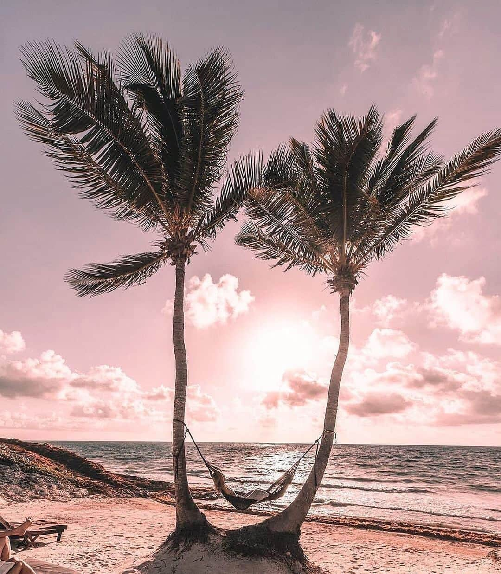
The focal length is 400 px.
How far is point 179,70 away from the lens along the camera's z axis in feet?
21.1

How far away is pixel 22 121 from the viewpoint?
5.79m

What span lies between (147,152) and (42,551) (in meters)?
6.60

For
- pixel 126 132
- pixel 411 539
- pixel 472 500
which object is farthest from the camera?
pixel 472 500

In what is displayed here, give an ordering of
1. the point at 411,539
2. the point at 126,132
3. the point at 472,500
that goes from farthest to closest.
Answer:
the point at 472,500 → the point at 411,539 → the point at 126,132

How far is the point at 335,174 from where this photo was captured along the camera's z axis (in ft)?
21.9

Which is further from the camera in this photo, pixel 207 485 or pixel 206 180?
pixel 207 485

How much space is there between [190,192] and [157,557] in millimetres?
5567

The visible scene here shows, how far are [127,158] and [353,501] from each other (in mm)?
15305

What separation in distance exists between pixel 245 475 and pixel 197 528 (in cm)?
2074

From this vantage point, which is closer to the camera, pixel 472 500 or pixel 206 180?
pixel 206 180

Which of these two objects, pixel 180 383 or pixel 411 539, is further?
pixel 411 539

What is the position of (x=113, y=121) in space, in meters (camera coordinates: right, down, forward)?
(-2.08, -2.50, 6.02)

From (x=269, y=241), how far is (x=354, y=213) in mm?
1865

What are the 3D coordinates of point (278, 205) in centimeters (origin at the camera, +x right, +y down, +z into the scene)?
(51, -147, 717)

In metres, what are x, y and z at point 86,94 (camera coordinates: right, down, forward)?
(-2.38, -2.79, 5.75)

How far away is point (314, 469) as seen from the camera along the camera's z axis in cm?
637

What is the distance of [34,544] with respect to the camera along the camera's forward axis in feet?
21.6

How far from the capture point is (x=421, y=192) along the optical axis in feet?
22.6

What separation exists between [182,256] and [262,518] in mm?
8780

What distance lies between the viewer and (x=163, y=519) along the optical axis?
10195 millimetres

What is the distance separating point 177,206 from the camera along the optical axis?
268 inches

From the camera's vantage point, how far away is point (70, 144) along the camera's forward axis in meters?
6.08
